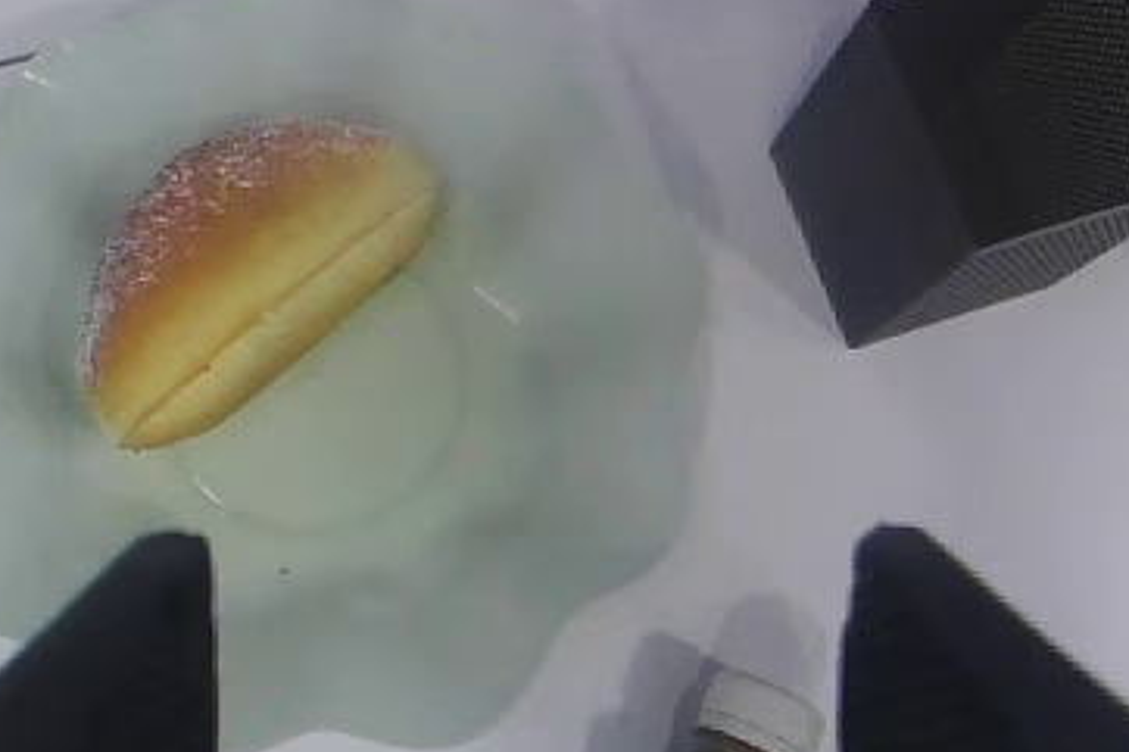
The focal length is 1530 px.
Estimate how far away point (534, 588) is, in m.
0.41
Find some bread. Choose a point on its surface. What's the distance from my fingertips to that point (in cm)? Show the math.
Where the fingertips would meet: at (530, 640), depth ≈ 12.0 cm
Bread: at (272, 226), depth ≈ 41.3 cm
Ahead = object depth - fingertip depth = 41.3 - 12.0 = 29.3 cm
Right of the fingertips ≈ -6.4 cm
Down from the fingertips ≈ -3.4 cm
Total distance = √(ahead² + right² + down²) = √(29.3² + (-6.4)² + (-3.4)²) = 30.2 cm
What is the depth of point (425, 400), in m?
0.46
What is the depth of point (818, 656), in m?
0.45
